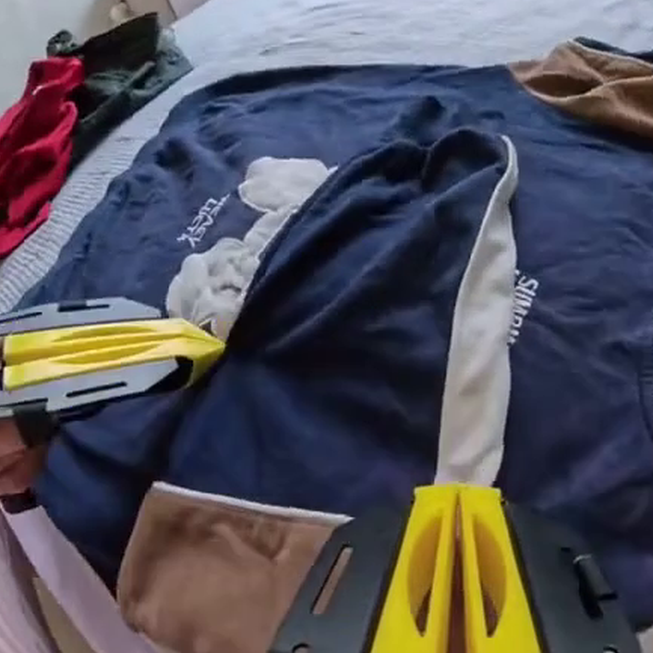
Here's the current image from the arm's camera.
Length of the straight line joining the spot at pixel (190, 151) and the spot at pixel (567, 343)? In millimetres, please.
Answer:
388 mm
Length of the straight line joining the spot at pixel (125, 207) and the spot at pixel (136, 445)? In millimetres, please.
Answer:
252 mm
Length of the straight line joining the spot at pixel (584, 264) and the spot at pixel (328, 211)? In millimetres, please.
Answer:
157 mm
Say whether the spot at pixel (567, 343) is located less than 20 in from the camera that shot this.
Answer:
yes
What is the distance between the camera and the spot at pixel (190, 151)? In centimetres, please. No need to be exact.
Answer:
42 cm
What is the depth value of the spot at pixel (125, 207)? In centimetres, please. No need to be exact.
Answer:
41 cm
